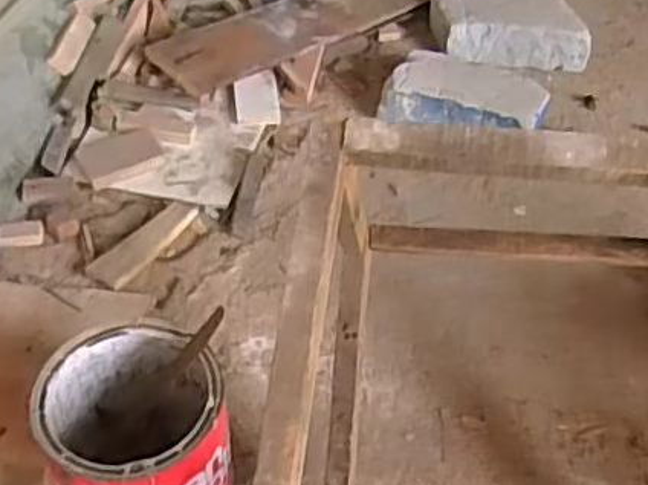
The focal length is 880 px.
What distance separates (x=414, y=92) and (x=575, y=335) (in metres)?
0.388

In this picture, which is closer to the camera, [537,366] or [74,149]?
[537,366]

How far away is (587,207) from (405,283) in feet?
0.851

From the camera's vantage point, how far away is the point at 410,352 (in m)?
0.941

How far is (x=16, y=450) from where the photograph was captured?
83.9 centimetres

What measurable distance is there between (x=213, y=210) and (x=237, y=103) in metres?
0.196

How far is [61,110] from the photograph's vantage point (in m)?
1.124

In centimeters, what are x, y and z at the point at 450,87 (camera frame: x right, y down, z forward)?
(16.7, -20.4, 114.9)

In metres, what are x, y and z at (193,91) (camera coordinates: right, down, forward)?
(-0.177, -0.205, 1.182)

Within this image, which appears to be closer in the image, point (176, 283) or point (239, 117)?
point (176, 283)

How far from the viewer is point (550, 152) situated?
49.7 cm

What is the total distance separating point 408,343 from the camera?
3.111 ft

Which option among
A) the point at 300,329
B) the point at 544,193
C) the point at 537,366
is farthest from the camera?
the point at 544,193

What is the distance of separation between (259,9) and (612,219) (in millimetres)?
590

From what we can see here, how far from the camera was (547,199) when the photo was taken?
1079 millimetres

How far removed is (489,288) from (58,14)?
678 mm

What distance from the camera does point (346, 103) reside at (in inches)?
48.50

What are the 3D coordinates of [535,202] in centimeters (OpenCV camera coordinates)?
(26.2, -4.9, 108.2)

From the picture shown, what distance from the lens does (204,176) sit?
1.096 meters

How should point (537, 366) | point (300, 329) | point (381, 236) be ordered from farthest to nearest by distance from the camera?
point (537, 366)
point (381, 236)
point (300, 329)

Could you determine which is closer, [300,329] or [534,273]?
[300,329]

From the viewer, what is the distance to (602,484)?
2.773ft

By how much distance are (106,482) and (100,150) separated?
0.540 meters
